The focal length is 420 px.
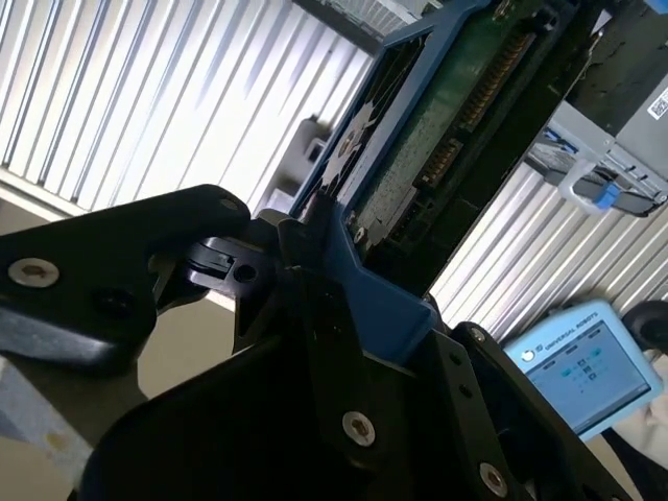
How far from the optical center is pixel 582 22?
10.7 centimetres

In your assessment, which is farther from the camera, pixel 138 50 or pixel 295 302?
pixel 138 50

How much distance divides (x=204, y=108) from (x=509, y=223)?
391mm

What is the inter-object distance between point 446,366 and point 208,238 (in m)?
0.07

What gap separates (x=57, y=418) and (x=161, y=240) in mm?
40

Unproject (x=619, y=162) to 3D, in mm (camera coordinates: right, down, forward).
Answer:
(228, -69, 325)

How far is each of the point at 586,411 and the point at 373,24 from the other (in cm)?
59.4

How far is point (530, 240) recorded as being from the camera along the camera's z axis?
524 millimetres

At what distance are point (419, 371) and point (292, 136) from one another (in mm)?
405

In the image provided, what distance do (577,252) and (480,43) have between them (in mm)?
498

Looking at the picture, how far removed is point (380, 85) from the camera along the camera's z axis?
0.610 ft

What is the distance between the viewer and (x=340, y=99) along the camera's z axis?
460mm

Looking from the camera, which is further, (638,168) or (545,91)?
(638,168)

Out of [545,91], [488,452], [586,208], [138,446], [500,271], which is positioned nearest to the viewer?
[138,446]

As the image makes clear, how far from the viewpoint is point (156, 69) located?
0.45 metres

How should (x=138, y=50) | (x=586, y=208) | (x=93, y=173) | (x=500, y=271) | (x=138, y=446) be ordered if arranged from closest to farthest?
(x=138, y=446) → (x=586, y=208) → (x=138, y=50) → (x=93, y=173) → (x=500, y=271)

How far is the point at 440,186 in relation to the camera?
0.12 metres

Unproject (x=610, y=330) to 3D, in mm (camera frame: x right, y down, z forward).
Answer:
(370, 109, 545)

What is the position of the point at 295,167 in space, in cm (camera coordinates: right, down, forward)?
(-4.2, -9.4, 48.0)

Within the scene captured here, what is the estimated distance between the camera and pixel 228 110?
464mm

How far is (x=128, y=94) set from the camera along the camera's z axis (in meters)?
0.46

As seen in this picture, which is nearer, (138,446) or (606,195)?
(138,446)

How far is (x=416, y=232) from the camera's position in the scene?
0.394 ft
